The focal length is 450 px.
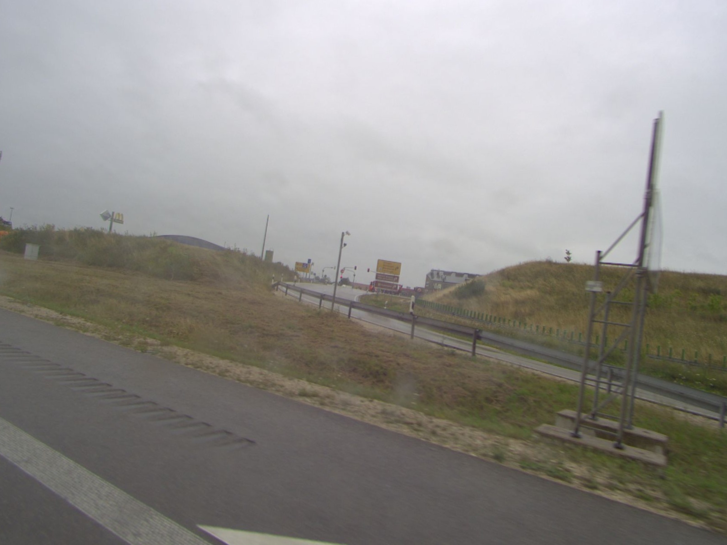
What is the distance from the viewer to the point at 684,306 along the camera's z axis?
2036 inches

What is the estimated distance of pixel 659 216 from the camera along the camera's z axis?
5.15 m

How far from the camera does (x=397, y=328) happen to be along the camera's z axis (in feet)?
60.8

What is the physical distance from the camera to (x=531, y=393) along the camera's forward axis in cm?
841

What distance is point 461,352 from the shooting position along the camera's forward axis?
42.8 feet

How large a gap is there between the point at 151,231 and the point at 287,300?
24482 mm

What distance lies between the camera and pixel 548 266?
7080 cm

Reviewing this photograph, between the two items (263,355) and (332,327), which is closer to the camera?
(263,355)

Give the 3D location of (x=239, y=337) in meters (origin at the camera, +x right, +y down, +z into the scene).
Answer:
(-3.23, 1.62, 11.62)

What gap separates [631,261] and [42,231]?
62103mm

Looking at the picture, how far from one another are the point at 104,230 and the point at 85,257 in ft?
32.7

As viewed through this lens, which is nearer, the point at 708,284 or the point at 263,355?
the point at 263,355

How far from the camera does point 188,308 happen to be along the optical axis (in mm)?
14075

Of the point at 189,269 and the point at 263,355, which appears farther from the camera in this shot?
the point at 189,269

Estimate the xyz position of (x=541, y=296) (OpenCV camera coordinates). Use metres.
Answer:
(23.81, 3.16, 59.56)

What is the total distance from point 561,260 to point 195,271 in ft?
198

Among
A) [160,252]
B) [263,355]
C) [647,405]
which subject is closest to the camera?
[647,405]

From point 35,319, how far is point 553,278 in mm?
67719

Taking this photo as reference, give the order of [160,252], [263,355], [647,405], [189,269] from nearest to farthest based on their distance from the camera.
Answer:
[647,405] < [263,355] < [189,269] < [160,252]

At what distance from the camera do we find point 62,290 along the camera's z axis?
16.6m

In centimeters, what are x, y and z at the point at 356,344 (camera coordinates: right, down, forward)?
(-18, 188, 1218)

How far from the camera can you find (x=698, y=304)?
48633mm

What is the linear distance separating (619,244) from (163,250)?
37.9m
